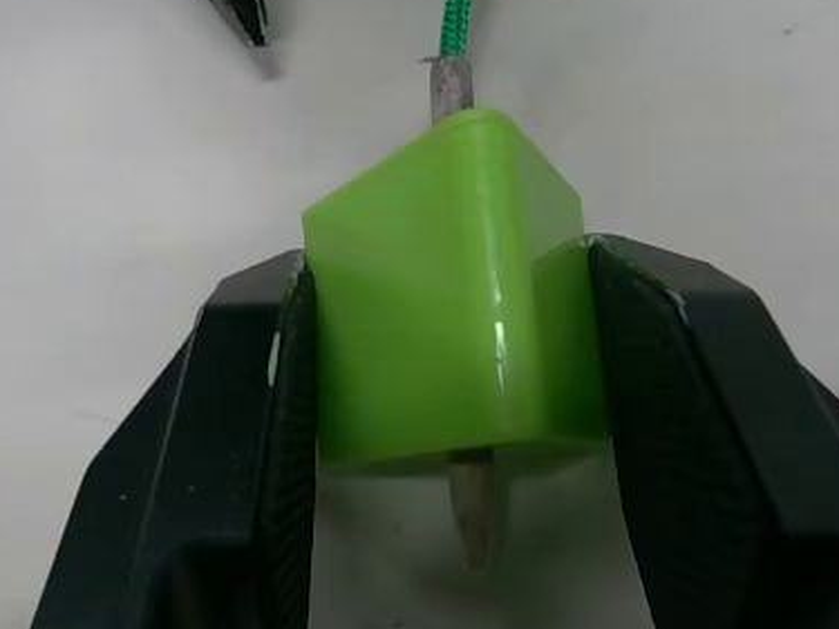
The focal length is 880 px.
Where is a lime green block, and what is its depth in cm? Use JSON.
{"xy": [446, 256], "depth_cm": 8.0}
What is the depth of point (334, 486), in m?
0.094
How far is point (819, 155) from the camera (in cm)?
11.1
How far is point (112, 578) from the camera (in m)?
0.058
